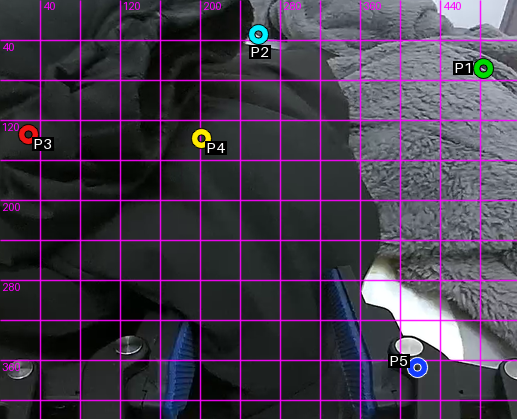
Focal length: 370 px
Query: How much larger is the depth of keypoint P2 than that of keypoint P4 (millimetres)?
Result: 409
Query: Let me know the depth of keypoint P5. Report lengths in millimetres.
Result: 67
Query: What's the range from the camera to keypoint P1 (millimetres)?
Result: 273
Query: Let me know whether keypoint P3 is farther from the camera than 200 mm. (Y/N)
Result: N
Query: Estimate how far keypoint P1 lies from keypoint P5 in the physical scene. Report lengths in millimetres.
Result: 312
